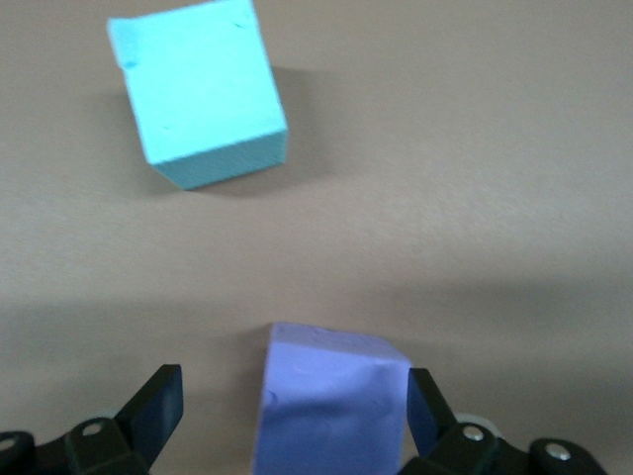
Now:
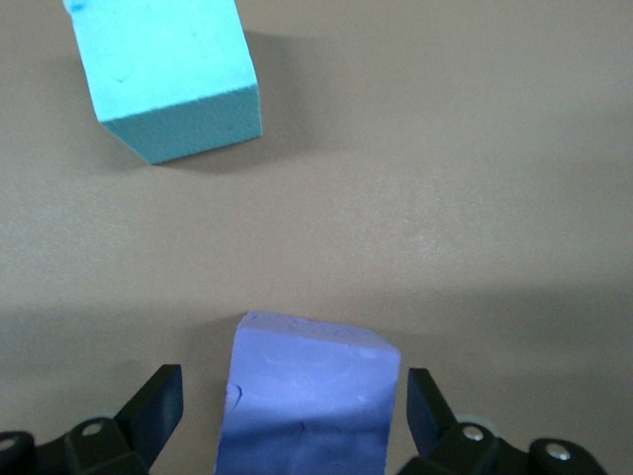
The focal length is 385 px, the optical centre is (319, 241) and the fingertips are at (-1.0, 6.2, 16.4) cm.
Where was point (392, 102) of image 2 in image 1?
[401, 130]
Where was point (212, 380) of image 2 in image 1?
[242, 385]
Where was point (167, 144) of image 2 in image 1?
[201, 175]
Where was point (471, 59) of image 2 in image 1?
[475, 89]
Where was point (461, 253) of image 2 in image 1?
[464, 268]
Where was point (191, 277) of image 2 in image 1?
[221, 292]
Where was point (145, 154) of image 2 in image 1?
[180, 183]
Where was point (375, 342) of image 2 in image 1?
[388, 353]
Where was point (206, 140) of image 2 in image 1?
[235, 169]
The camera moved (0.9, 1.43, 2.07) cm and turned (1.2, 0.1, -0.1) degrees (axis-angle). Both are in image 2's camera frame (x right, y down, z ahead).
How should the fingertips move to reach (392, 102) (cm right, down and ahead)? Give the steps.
Match in image 1: (401, 130)
Lens distortion: small
With the camera's turn undone = (401, 130) rotated by (-1.2, -0.1, 0.1) degrees = (400, 139)
Disparity in y = 139 - 102 = 37 px
Pixels from centre = 139 - 241 = -102 px
Depth = (focal length · move down - pixels from centre · move ahead) / disparity = (385 · 1.43 - (-102) · 2.07) / 37 = (550.55 - (-211.14)) / 37 = 761.69 / 37 = 20.6 cm
Right of the camera = (x - centre x) · depth / focal length = (392 - 319) · 20.6 / 385 = 3.9 cm
Down from the camera = (y - centre y) · depth / focal length = (102 - 241) · 20.6 / 385 = -7.4 cm
From the fingertips = (right, down, depth) - fingertips = (3.9, -7.4, 20.6) - (-1.0, 6.2, 16.4) = (4.9, -13.6, 4.2) cm
Is that point where the fingertips would close? no
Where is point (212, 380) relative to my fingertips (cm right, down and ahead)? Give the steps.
Match in image 1: (242, 385)
Lens distortion: small
With the camera's turn undone = (242, 385) rotated by (-1.2, -0.1, 0.1) degrees = (240, 394)
Disparity in x = 240 - 212 = 28 px
Pixels from centre = 240 - 319 = -79 px
Depth = (focal length · move right - pixels from centre · move ahead) / disparity = (385 · 0.9 - (-79) · 2.07) / 28 = (346.5 - (-163.53)) / 28 = 510.03 / 28 = 18.2 cm
Right of the camera = (x - centre x) · depth / focal length = (212 - 319) · 18.2 / 385 = -5.1 cm
Down from the camera = (y - centre y) · depth / focal length = (380 - 241) · 18.2 / 385 = 6.6 cm
From the fingertips = (right, down, depth) - fingertips = (-5.1, 6.6, 18.2) - (-1.0, 6.2, 16.4) = (-4.1, 0.4, 1.8) cm
Is that point where the fingertips would close? no
